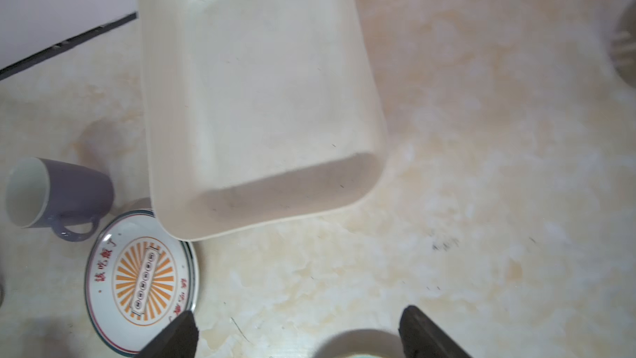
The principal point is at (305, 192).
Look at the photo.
Q: If the camera's axes are x right, y down, z forward, what are the coordinates of the lavender mug relative to the camera, in meters?
A: (-0.315, 0.009, 0.305)
